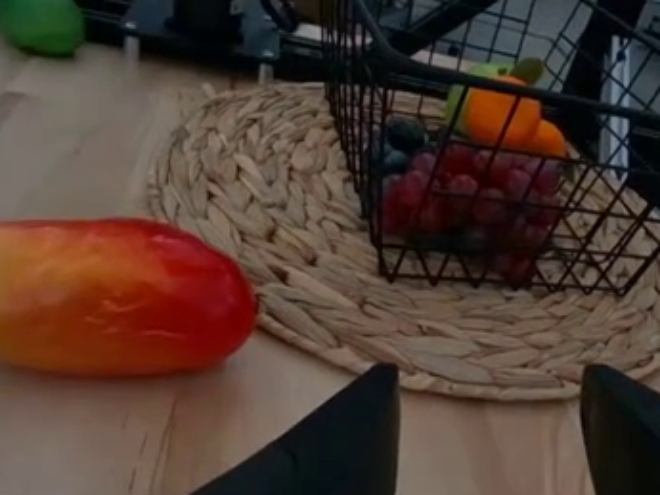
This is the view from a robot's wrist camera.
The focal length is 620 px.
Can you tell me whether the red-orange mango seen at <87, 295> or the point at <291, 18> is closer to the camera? The red-orange mango seen at <87, 295>
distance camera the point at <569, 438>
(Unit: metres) 0.280 m
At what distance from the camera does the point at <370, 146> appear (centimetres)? 36.0 cm
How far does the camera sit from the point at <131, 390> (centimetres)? 26.8 cm
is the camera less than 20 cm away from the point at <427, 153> No
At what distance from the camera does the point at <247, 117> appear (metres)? 0.470 m
